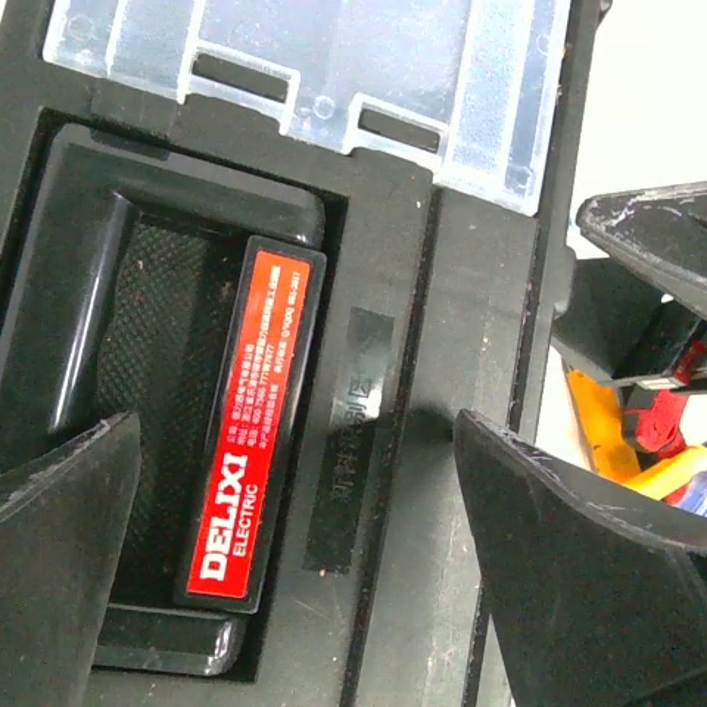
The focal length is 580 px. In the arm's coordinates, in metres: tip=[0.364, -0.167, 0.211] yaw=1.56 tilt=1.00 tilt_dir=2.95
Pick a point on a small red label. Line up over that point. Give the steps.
Small red label: pixel (220, 567)
Where the gripper would land: (295, 426)
Gap right in the image ≈ -0.021 m
Gap up in the image ≈ -0.033 m
Image right, in the arm's axes = (cos(yaw), sin(yaw)) = (cos(1.56), sin(1.56)) = (0.011, 1.000)
Image up, in the arm's axes = (-sin(yaw), cos(yaw)) = (-1.000, 0.011)
Move = gap right * image right + gap up * image up = -0.021 * (0.011, 1.000) + (-0.033) * (-1.000, 0.011) = (0.033, -0.021) m
Goal = tip + move = (0.364, -0.167) + (0.033, -0.021) = (0.397, -0.188) m
Distance to move = sqrt(0.033^2 + (-0.021)^2) = 0.039 m
Already lined up (within 0.02 m)? 0.039 >= 0.02, so no
